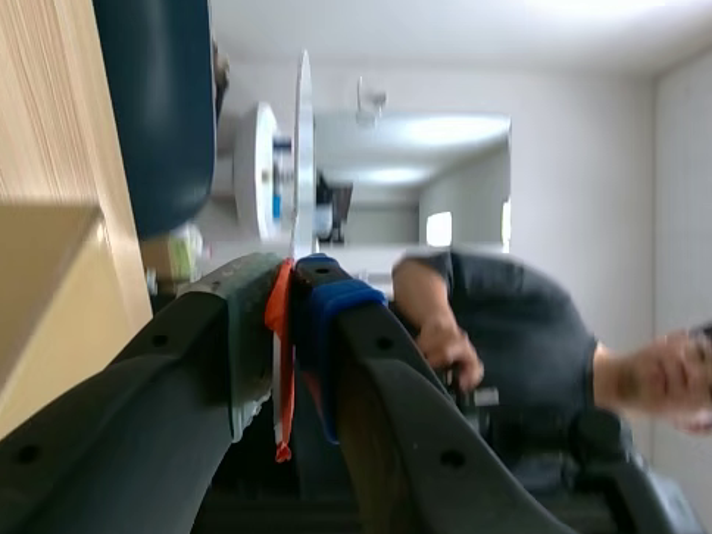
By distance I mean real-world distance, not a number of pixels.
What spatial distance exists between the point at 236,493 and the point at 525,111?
2.299m

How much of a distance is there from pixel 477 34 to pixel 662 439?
2005 mm

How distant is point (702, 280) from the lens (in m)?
2.425

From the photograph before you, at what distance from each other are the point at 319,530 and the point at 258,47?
210.8 cm

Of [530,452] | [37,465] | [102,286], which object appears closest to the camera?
[37,465]

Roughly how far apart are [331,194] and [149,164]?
2444mm

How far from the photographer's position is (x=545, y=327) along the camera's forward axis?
3.703 feet

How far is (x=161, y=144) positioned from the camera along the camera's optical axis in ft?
1.833

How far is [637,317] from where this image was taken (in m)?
2.732

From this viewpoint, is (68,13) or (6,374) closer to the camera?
(6,374)

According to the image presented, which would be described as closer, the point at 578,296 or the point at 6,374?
the point at 6,374

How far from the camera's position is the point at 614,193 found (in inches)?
106.78

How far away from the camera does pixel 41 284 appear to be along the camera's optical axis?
16.0 cm

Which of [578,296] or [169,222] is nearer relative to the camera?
[169,222]

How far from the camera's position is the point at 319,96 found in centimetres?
263.8

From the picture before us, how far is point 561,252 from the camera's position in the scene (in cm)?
271.3

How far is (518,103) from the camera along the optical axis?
2683mm

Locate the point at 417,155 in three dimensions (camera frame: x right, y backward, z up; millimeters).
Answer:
(309, -2936, 569)

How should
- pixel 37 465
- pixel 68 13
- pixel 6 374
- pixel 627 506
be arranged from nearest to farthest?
pixel 37 465, pixel 6 374, pixel 68 13, pixel 627 506

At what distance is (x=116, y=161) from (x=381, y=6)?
1.827 m

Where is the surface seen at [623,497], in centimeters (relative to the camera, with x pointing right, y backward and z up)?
(40.3, -87.4, -35.0)

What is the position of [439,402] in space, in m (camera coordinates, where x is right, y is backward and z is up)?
(0.011, -0.076, -0.018)

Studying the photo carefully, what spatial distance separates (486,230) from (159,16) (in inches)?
99.00
